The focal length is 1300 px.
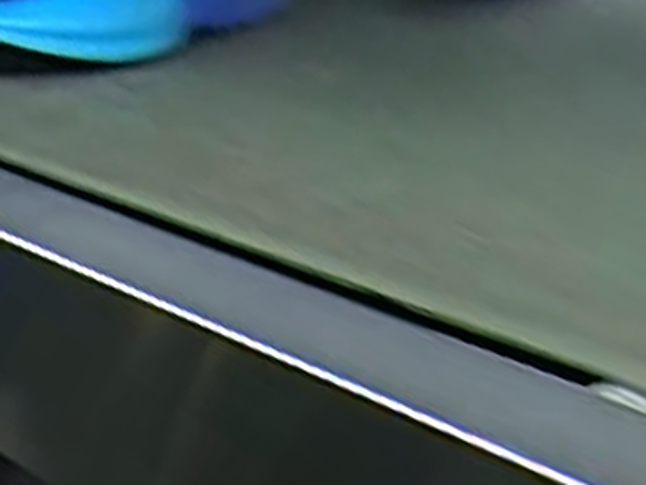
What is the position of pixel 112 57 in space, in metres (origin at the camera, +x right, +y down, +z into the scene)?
(-0.108, -0.095, 0.672)

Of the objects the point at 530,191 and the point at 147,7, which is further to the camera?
the point at 147,7

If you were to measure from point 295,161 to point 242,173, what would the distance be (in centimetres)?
2.4

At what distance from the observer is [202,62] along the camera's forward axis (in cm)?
68.5

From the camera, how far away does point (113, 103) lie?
2.016ft

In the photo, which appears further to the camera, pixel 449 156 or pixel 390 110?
pixel 390 110

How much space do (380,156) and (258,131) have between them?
0.07 metres

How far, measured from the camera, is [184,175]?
20.37 inches

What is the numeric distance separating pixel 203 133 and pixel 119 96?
0.264 ft

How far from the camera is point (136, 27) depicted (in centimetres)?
70.1

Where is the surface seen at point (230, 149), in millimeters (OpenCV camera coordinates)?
(-39, -39, 547)

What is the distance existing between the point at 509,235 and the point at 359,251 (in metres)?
0.06

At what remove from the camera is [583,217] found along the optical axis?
1.534 ft

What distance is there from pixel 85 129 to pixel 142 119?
0.03m

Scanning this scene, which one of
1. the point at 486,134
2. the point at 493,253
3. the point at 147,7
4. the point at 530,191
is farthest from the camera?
the point at 147,7

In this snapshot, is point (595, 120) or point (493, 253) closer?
point (493, 253)

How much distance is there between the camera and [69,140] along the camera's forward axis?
568mm

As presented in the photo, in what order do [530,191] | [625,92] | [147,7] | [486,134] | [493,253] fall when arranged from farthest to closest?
[147,7], [625,92], [486,134], [530,191], [493,253]

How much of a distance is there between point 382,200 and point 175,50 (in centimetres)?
25.8

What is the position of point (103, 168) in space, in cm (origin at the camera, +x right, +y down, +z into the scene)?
(-9.1, -3.1, 54.1)

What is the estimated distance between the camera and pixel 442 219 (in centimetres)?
46.6

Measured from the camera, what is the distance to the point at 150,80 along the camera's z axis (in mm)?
654

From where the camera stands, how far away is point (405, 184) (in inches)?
19.63
